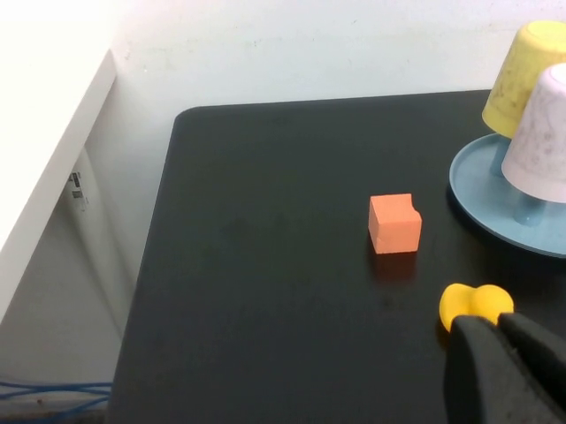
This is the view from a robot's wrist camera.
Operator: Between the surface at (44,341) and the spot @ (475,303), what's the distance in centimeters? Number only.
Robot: 85.2
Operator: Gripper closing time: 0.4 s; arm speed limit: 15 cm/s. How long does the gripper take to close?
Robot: The gripper takes 0.4 s to close.
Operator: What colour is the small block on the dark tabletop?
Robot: The block is orange.
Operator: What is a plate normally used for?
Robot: Holding or serving food.
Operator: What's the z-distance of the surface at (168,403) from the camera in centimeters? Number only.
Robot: 37.8
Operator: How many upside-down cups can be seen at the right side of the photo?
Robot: There are two upside-down cups.
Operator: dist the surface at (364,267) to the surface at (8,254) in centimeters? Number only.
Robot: 28.5
